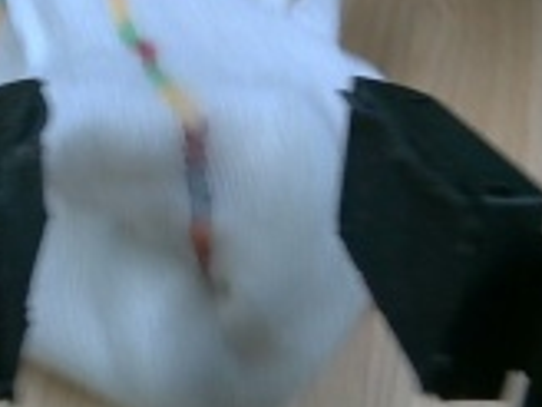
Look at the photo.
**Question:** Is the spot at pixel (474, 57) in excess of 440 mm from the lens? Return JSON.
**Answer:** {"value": false}

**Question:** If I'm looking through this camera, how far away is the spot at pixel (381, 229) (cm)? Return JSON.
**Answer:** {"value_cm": 9.8}

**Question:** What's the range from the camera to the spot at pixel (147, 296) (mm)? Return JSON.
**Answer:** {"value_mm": 147}

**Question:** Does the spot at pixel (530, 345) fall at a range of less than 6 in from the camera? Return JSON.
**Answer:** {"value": true}

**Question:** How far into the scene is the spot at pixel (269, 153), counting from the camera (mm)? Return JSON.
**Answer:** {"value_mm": 134}

